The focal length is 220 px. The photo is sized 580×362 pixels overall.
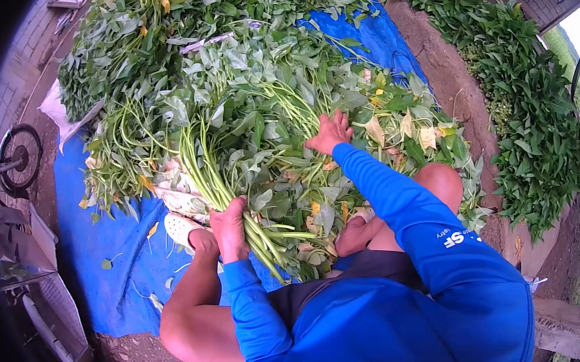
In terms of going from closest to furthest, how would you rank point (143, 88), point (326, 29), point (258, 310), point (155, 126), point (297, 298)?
1. point (258, 310)
2. point (297, 298)
3. point (143, 88)
4. point (155, 126)
5. point (326, 29)

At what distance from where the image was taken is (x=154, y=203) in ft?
2.487

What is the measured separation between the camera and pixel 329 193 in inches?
26.50

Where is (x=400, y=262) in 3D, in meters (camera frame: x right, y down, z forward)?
(0.241, 0.184, 0.407)

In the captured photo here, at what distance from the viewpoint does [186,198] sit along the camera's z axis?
73.1cm

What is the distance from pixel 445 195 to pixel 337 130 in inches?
12.79

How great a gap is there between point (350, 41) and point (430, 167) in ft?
2.666

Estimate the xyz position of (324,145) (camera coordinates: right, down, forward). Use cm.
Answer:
(8.9, -9.2, 54.3)

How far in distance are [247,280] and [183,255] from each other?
1.726 feet

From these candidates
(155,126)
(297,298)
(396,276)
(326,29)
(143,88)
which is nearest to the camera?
(396,276)

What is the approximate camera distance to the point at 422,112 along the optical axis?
68.1 cm

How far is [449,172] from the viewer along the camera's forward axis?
354 millimetres

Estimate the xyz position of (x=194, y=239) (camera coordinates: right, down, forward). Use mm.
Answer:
(-327, 195, 657)

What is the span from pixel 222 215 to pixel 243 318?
210mm

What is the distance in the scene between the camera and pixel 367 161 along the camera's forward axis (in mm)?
436

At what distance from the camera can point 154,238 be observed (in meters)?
0.745

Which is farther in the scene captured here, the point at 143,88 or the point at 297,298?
the point at 143,88

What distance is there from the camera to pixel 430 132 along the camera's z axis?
642mm

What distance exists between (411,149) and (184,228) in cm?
83.9

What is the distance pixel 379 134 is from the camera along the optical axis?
2.068 ft

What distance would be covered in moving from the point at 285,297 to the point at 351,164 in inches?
13.74

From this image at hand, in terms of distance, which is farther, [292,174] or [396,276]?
[292,174]

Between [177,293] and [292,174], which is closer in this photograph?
[177,293]
